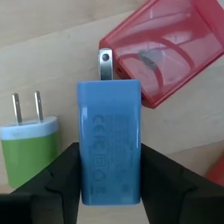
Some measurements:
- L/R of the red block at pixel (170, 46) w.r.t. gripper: right
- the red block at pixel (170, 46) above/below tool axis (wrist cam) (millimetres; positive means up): 53
